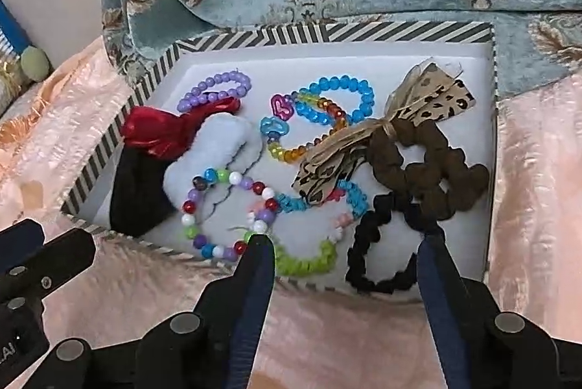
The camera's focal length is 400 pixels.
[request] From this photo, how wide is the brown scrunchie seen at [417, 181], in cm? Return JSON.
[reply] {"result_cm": 4.7}
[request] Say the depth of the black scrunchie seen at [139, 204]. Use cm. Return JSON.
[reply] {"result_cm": 26.9}
